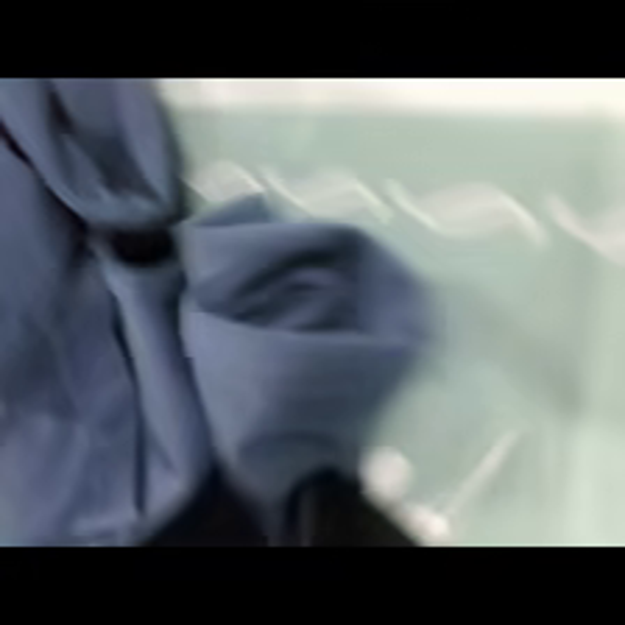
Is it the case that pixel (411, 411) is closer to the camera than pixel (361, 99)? No
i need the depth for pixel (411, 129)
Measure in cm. About 13.9 cm
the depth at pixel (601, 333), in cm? About 13.3 cm
